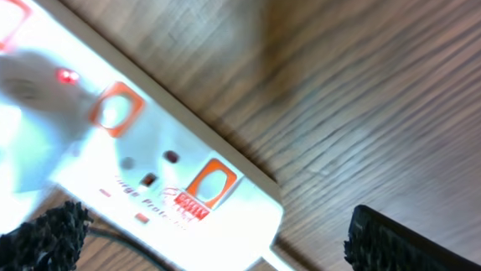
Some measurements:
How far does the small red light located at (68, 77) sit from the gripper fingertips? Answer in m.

0.083

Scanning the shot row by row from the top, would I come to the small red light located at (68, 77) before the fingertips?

yes

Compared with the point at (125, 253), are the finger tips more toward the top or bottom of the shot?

top

